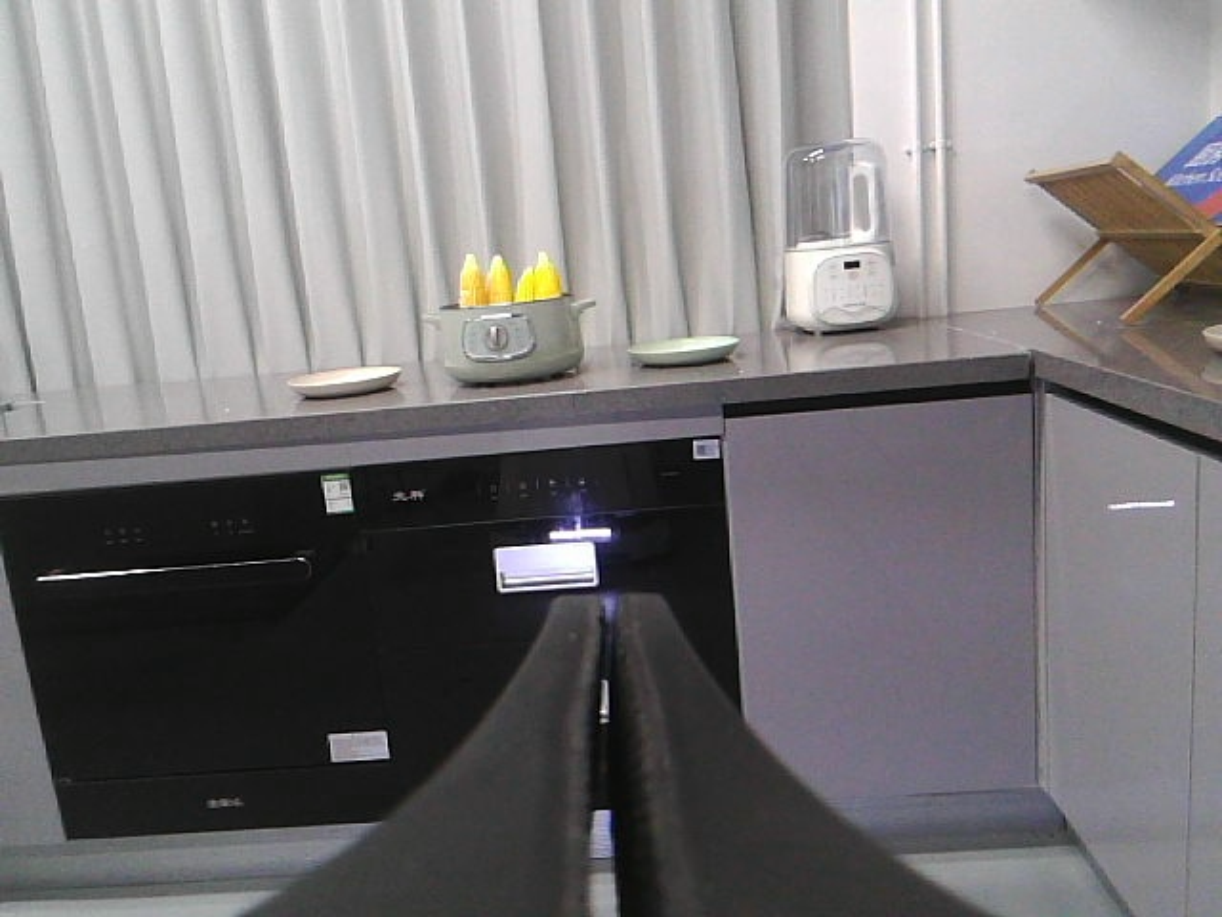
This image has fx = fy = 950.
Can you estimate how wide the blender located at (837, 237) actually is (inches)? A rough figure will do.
8 in
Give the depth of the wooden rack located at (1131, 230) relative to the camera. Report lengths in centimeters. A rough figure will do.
172 cm
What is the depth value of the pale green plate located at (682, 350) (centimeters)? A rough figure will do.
170 cm
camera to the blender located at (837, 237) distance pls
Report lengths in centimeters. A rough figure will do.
185 cm
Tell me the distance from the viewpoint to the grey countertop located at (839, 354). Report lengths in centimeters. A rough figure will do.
157 cm
